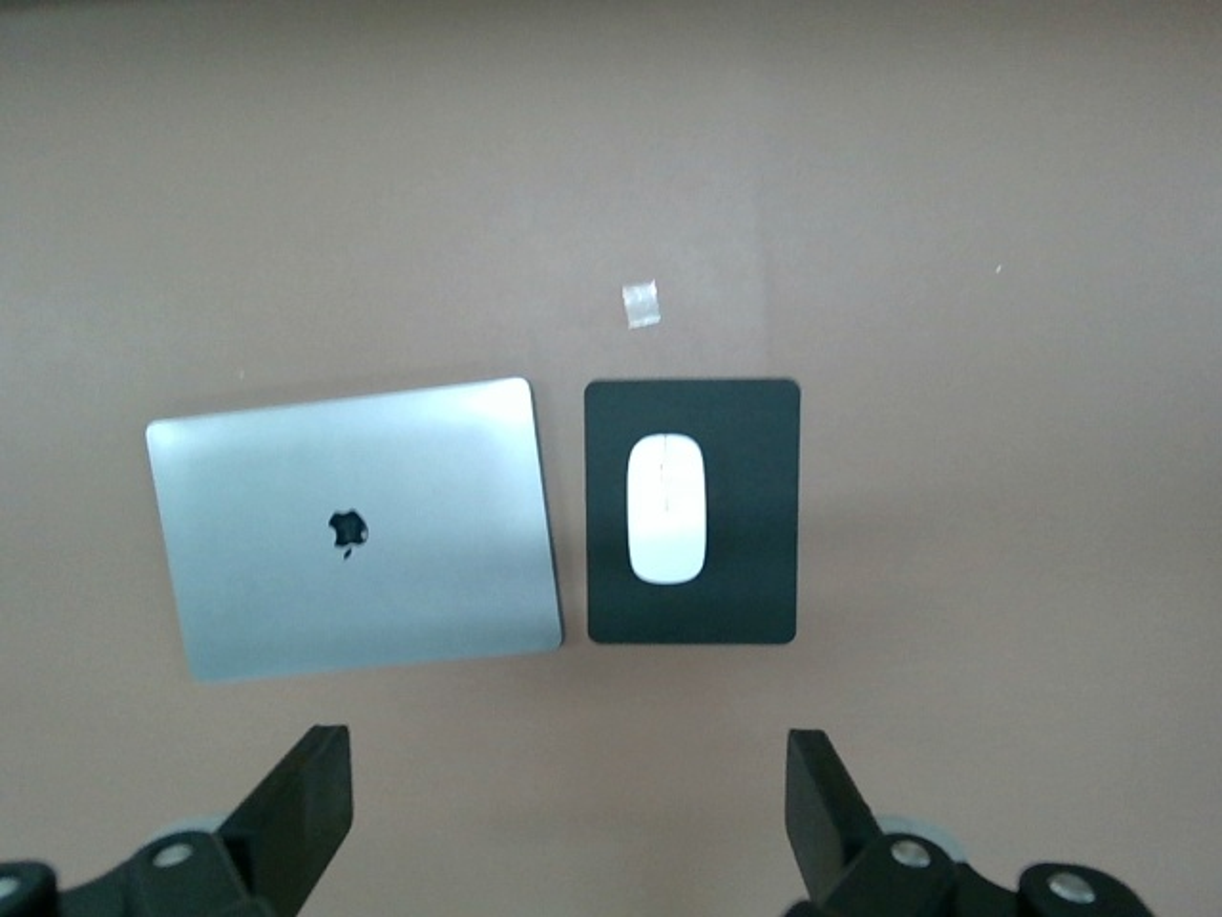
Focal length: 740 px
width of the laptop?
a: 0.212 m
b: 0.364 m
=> a
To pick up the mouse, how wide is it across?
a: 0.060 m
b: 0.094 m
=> a
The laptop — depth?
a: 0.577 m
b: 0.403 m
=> a
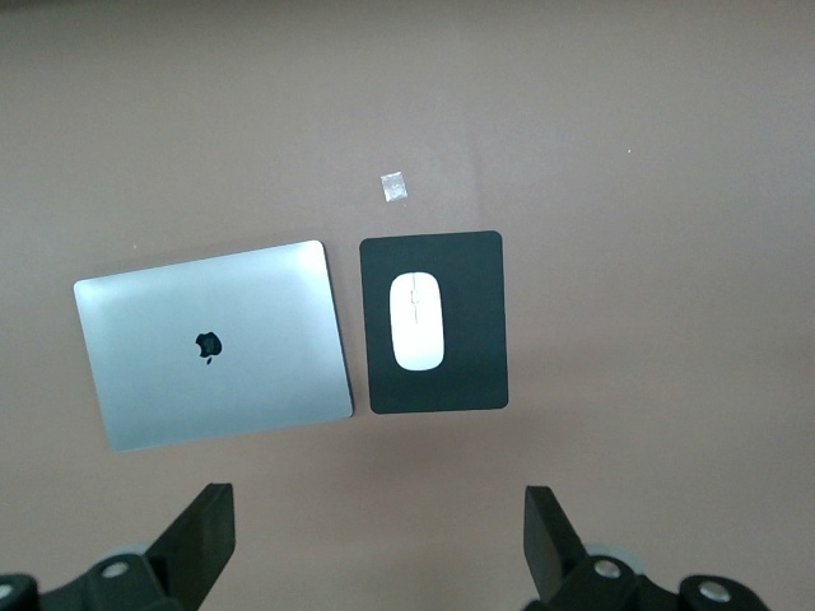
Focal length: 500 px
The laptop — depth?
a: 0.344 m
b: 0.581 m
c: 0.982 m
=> b
